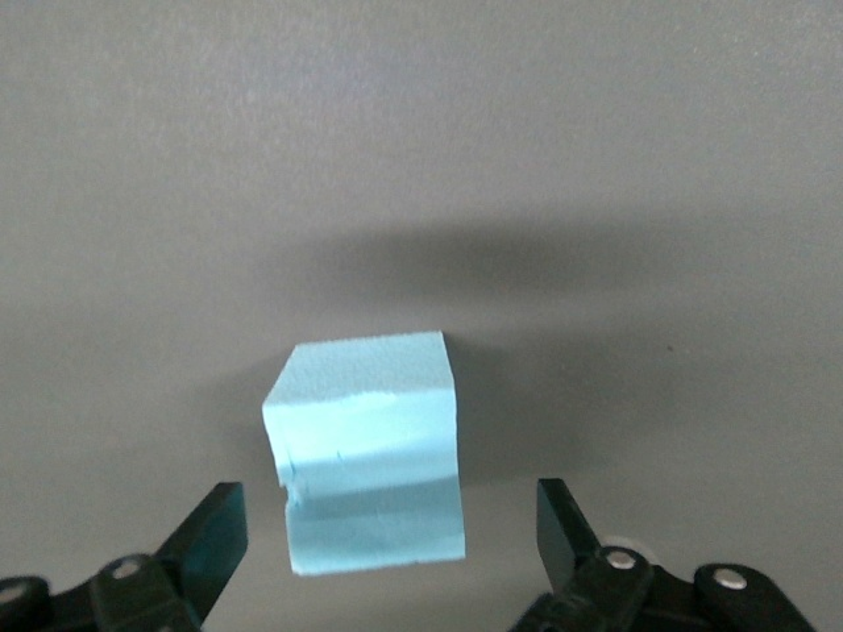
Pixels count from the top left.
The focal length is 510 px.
How far should the jaws open to grab the light blue block, in cm?
=> 5.3
